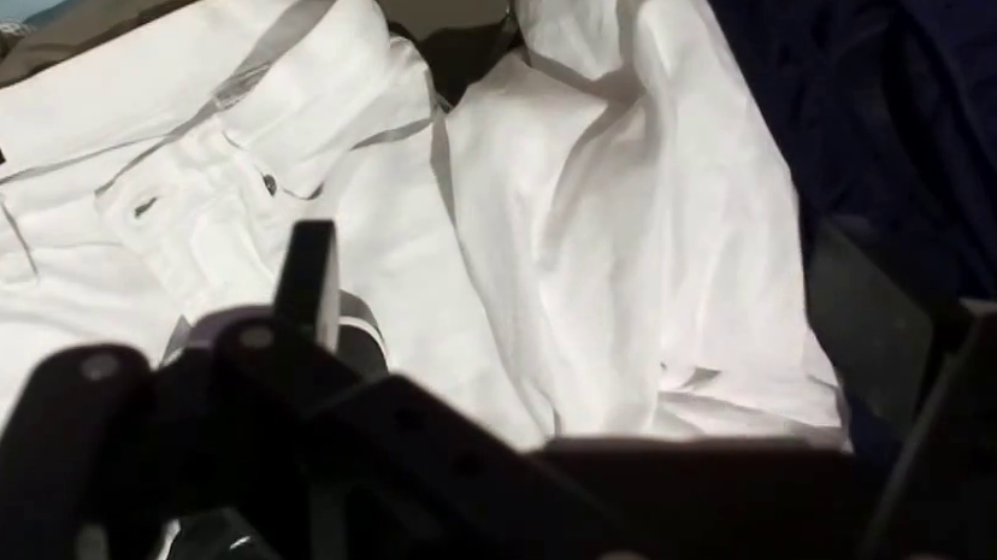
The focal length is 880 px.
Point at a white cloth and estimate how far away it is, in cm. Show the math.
Position in the image: (620, 174)
Edges: (454, 190), (764, 123)
Apparent span = √((764 - 454)² + (190 - 123)²) = 317 px
Physical span ≈ 12.6 cm
Depth = focal length · physical span / apparent span = 880 · 12.6 / 317 = 35.0 cm
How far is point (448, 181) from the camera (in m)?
0.42
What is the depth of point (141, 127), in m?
0.41
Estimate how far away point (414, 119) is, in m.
0.41
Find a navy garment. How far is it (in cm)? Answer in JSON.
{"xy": [957, 105], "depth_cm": 36.4}
